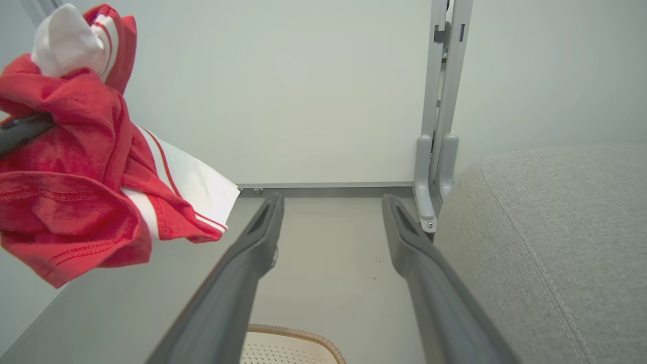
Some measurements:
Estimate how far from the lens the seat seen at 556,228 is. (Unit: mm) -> 252 millimeters
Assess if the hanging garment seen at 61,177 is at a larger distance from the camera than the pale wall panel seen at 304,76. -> nope
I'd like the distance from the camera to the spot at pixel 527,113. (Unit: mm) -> 608 millimeters
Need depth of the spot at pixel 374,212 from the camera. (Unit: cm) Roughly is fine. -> 80 centimeters
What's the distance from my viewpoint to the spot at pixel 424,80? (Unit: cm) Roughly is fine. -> 61 centimeters
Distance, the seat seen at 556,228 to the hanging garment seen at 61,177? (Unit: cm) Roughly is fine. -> 42 centimeters
